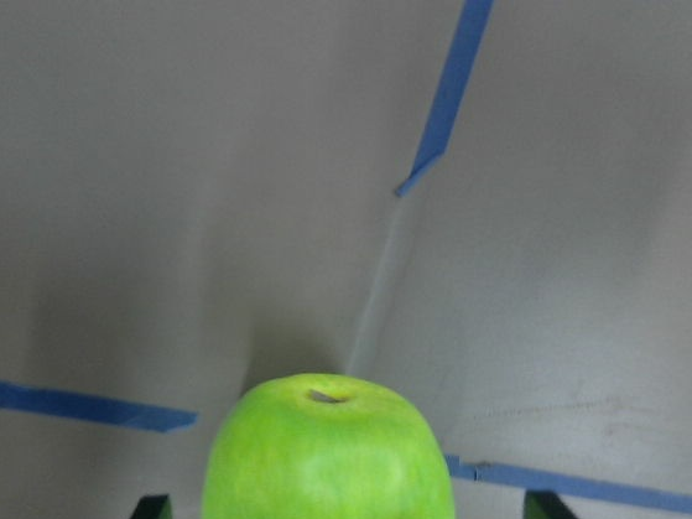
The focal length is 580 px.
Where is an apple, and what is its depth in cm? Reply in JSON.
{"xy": [327, 492], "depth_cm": 14.7}
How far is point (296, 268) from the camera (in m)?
0.194
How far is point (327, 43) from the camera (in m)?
0.175
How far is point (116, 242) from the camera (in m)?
0.181
